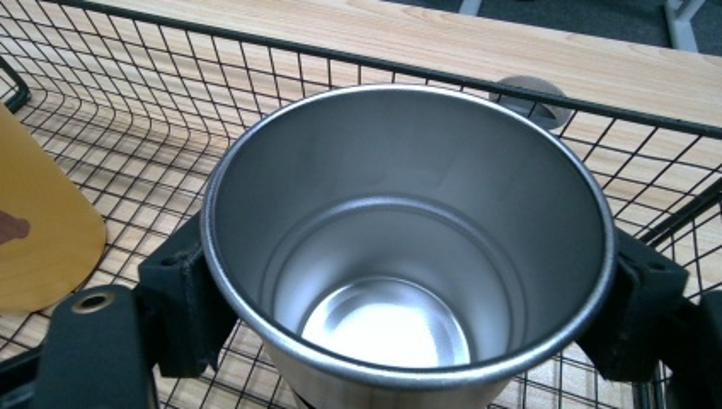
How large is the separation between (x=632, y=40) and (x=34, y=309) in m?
1.678

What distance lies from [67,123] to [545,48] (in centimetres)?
31.7

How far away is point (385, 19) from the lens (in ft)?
0.917

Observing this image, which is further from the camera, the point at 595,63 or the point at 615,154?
the point at 595,63

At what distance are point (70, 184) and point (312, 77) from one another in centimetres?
14.8

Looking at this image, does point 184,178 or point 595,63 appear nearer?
point 184,178

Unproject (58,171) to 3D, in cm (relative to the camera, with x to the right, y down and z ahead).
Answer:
(-12.3, -1.3, 14.9)

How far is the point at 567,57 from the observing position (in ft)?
0.834

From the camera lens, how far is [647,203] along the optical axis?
19.1 cm

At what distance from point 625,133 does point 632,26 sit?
1505mm

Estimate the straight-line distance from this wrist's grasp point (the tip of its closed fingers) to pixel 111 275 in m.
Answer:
0.139

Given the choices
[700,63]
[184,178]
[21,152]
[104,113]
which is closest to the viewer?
[21,152]

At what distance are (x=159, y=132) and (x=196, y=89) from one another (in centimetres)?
4.1

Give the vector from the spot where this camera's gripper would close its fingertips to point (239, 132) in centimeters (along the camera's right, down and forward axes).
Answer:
(-8.0, -4.9, 10.5)

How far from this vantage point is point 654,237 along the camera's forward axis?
0.163 m

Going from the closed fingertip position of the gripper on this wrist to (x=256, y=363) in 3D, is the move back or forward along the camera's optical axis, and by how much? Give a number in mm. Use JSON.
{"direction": "forward", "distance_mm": 35}

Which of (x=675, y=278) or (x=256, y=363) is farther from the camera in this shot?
(x=256, y=363)

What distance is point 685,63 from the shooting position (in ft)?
0.816

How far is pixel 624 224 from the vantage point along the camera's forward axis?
185 millimetres

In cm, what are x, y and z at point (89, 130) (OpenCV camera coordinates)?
(-16.3, -4.4, 22.0)

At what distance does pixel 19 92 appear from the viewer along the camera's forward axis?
232 millimetres

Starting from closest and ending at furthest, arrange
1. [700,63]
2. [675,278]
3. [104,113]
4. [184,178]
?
[675,278] < [184,178] < [104,113] < [700,63]

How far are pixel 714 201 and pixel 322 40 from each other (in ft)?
0.775

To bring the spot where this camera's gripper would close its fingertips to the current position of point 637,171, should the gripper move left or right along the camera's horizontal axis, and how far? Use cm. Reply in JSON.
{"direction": "right", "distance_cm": 14.4}

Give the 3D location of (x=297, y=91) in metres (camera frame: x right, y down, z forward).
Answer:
(-0.041, -0.073, 0.238)

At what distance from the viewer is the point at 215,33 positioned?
0.150 meters

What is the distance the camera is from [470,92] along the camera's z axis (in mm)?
236
